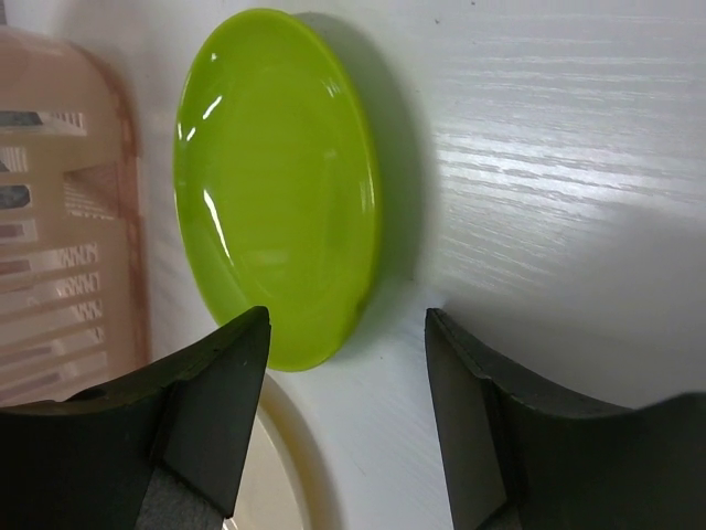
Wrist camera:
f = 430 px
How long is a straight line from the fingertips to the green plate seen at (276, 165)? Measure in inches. approx 3.2 in
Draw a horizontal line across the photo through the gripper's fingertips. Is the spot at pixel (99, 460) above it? no
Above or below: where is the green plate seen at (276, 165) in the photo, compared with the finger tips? above
